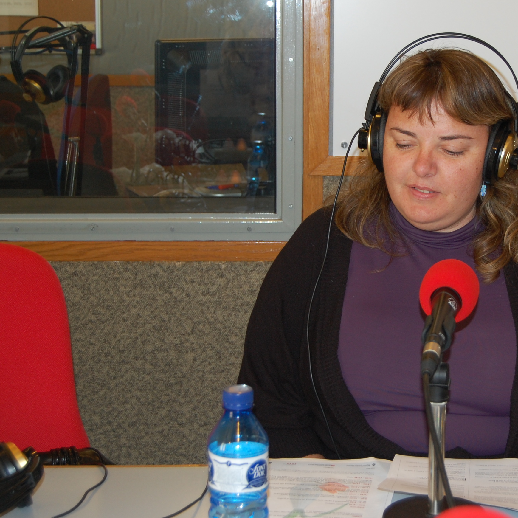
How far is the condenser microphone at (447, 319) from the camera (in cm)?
151.5
